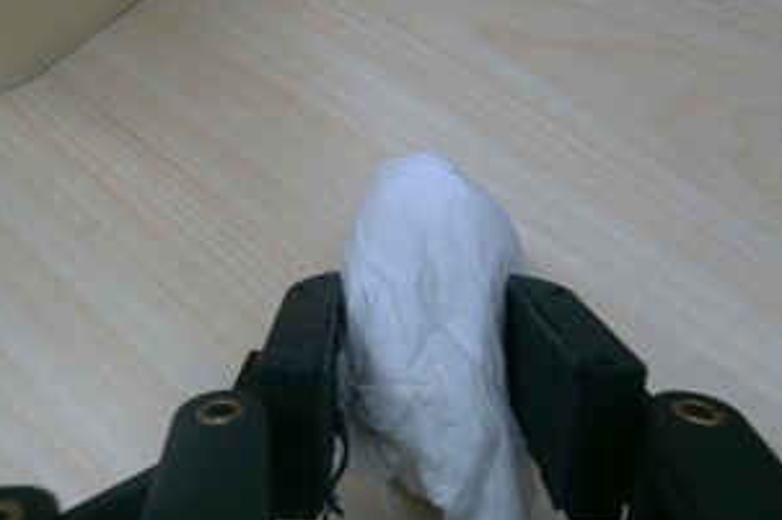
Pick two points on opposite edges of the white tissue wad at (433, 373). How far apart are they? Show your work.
Real size ≈ 6.2 cm
Edge pixels: (428, 153), (436, 505)
Apparent size = √((436 - 428)² + (505 - 153)²) = 352 px
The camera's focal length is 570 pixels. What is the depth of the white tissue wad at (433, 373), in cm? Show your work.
Depth = focal length · real size / apparent size = 570 · 6.2 / 352 = 10.0 cm
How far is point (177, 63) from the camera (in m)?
0.173
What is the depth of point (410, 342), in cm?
8.9
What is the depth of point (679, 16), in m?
0.168
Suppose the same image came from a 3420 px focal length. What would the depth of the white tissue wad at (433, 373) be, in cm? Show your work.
Depth = focal length · real size / apparent size = 3420 · 6.2 / 352 = 60.2 cm
